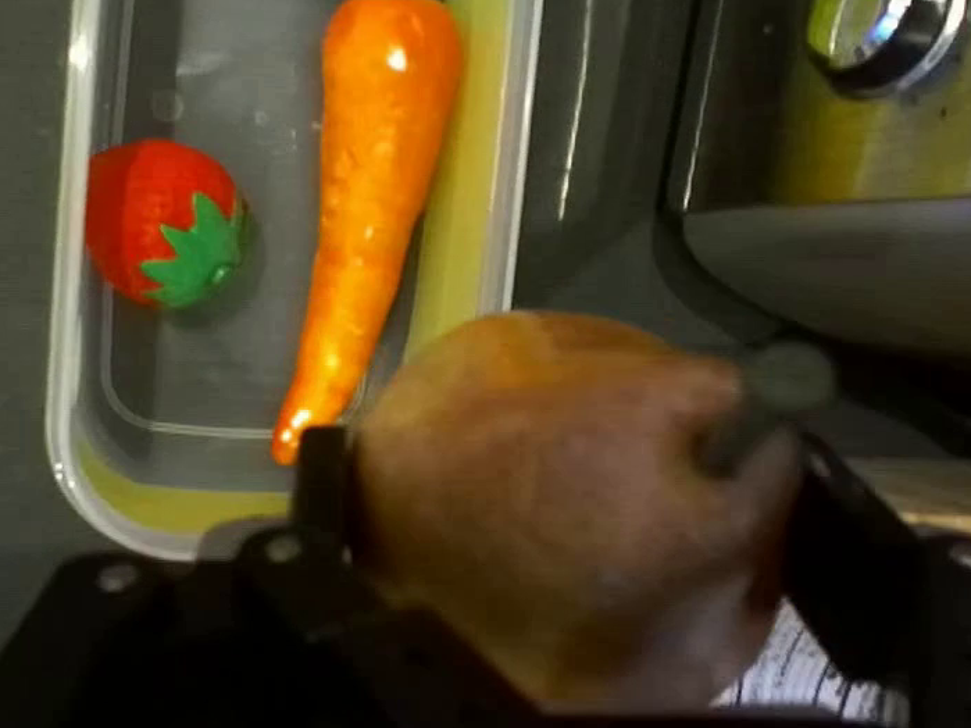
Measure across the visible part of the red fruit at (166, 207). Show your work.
Physical span ≈ 4.4 cm
Opposite edges: (166, 141), (166, 310)
Span in the image = 310 - 141 = 169 px
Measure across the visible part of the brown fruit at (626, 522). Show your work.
Physical span ≈ 5.7 cm
Opposite edges: (356, 476), (782, 549)
Span in the image = √((782 - 356)² + (549 - 476)²) = 432 px
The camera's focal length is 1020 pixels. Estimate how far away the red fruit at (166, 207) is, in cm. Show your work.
Distance from the camera = focal length · physical span / span in the image = 1020 · 4.4 / 169 = 26.6 cm
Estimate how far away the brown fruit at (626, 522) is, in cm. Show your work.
Distance from the camera = focal length · physical span / span in the image = 1020 · 5.7 / 432 = 13.5 cm
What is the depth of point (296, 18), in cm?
30.7
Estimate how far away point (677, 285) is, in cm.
36.2
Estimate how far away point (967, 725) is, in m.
0.09
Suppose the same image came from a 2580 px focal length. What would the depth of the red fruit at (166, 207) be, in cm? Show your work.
Distance from the camera = focal length · physical span / span in the image = 2580 · 4.4 / 169 = 67.2 cm
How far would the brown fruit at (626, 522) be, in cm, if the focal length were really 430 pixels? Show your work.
Distance from the camera = focal length · physical span / span in the image = 430 · 5.7 / 432 = 5.7 cm
